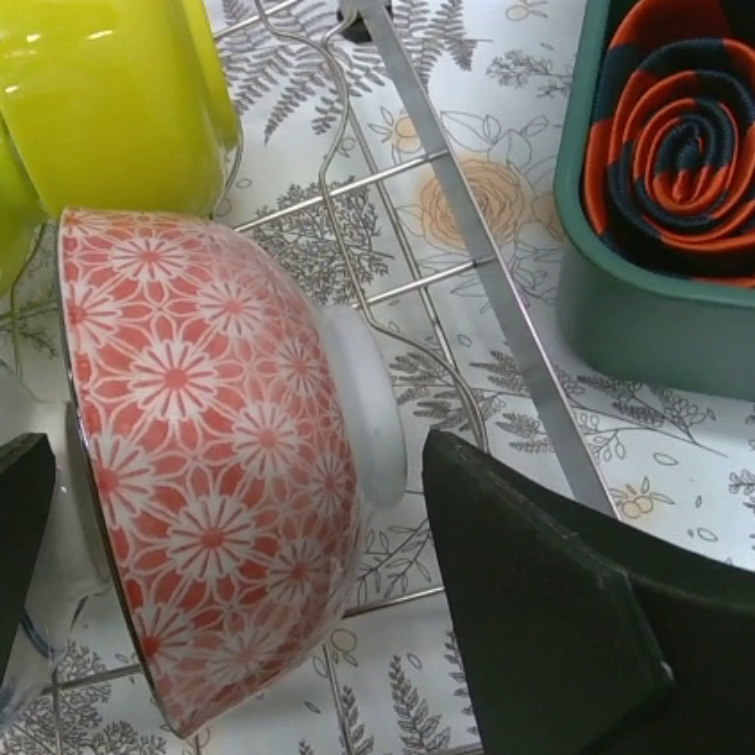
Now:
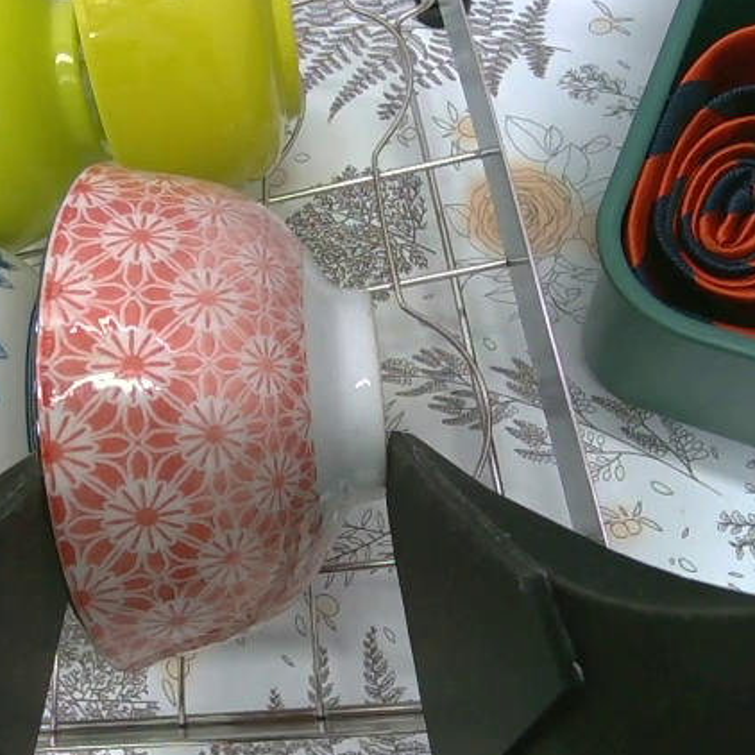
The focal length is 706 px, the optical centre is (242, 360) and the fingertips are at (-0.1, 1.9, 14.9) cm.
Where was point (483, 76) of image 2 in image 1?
[417, 77]
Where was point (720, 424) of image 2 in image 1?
[712, 384]
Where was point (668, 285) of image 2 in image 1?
[636, 248]
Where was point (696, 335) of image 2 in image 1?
[676, 293]
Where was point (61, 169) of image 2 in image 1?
out of view
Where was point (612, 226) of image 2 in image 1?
[571, 197]
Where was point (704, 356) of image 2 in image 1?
[687, 314]
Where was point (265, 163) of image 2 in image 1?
[210, 197]
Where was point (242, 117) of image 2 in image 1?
[179, 153]
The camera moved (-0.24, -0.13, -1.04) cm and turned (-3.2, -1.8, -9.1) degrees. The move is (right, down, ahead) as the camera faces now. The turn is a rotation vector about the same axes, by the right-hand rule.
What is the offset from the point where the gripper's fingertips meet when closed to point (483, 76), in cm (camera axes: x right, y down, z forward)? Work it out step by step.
Match in image 1: (417, 77)
Lens distortion: small, but the point shifts too little to triangulate reliably
Depth ≈ 27.8 cm
Right of the camera ≈ 9.6 cm
Down from the camera ≈ -11.3 cm
From the fingertips = (right, down, depth) − fingertips = (9.6, -11.3, 27.8) − (-0.1, 1.9, 14.9) = (9.7, -13.2, 12.9) cm
Is that point where the fingertips would close? no
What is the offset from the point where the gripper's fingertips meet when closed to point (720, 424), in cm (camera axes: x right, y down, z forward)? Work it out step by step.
Match in image 1: (712, 384)
Lens distortion: small
Without the rotation = (712, 384) rotated by (3.2, 1.8, 9.1) degrees = (736, 422)
Disparity in x = 736 − 720 = 16 px
Pixels from centre = 736 − 242 = 494 px
Depth = (focal length × move right − pixels from centre × move ahead) ÷ disparity = (706 × (-0.24) − 494 × (-1.04)) ÷ 16 = (-169.44 − (-513.76)) ÷ 16 = 344.32 ÷ 16 = 21.5 cm
Right of the camera ≈ 14.7 cm
Down from the camera ≈ 2.0 cm
From the fingertips = (right, down, depth) − fingertips = (14.7, 2.0, 21.5) − (-0.1, 1.9, 14.9) = (14.8, 0.1, 6.6) cm
Is that point where the fingertips would close? no
